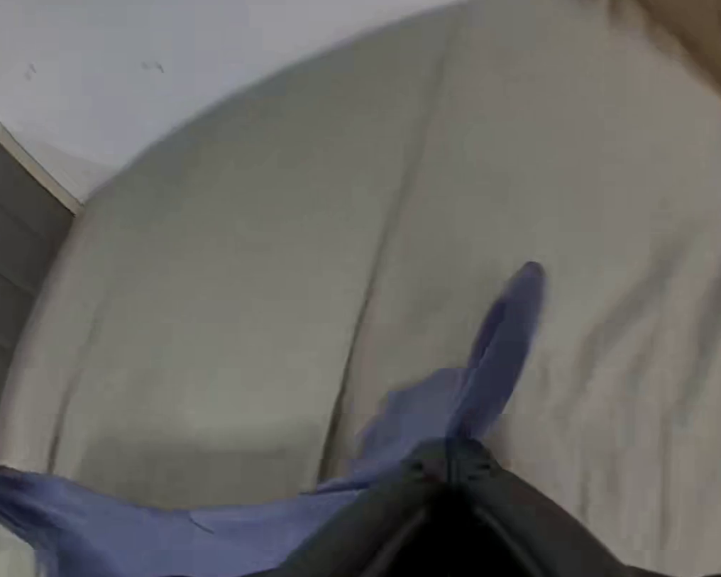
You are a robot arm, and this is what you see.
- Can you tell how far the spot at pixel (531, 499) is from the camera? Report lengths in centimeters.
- 7cm.
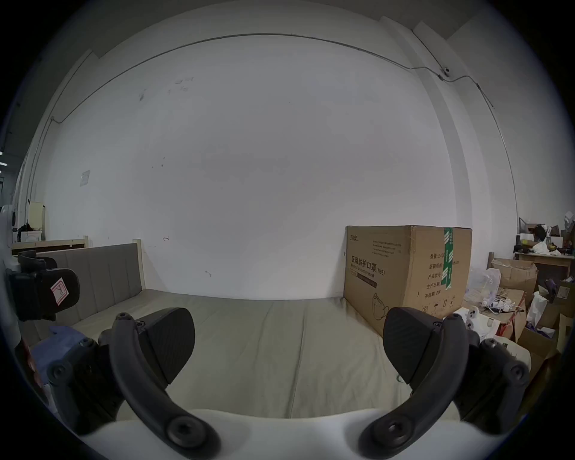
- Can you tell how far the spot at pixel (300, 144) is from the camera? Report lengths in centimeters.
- 109cm.
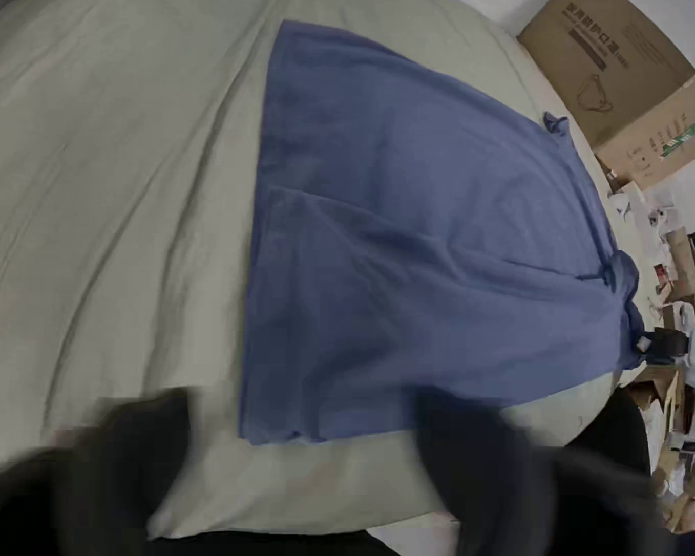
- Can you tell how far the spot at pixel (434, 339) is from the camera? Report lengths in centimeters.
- 19cm.
